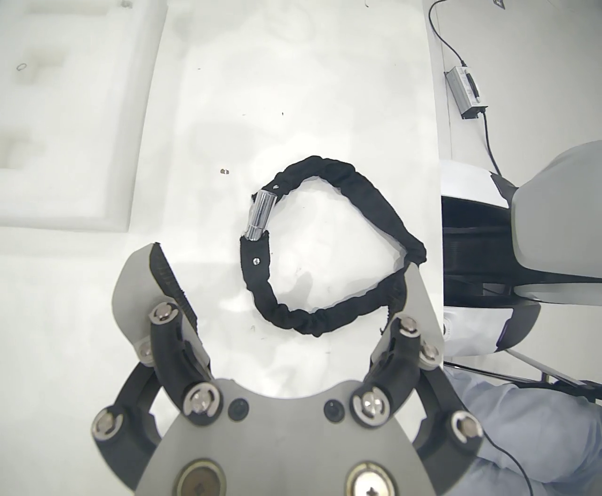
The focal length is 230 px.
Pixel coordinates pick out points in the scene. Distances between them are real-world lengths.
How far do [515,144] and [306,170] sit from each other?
1.778 metres

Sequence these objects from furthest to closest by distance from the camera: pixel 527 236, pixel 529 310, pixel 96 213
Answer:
pixel 529 310
pixel 527 236
pixel 96 213

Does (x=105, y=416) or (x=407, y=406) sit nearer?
(x=105, y=416)

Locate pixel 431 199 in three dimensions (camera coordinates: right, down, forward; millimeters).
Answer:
(197, -72, 302)

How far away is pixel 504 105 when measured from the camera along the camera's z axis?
4.183ft

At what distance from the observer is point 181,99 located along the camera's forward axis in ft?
0.812

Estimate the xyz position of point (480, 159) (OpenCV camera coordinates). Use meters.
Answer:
(1.052, -0.505, 1.169)

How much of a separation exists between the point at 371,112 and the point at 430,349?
0.321m

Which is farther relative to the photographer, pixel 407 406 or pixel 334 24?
pixel 334 24

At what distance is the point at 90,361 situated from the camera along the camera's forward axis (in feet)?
0.643

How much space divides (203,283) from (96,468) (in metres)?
0.199

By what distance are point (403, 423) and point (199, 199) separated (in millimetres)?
341

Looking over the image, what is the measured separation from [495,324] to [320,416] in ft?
2.708

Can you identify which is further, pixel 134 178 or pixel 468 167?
pixel 468 167

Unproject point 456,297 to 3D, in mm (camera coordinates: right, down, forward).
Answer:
(501, 133, 650)

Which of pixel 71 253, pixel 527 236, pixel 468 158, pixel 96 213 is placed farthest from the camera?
pixel 468 158

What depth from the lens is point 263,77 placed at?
0.272m

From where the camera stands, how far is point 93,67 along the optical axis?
0.198 m

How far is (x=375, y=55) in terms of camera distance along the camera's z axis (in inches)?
12.39

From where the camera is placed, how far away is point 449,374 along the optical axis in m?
0.503

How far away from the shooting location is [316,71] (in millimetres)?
290

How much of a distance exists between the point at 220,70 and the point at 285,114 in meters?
0.094

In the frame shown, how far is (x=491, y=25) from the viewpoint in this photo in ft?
4.457
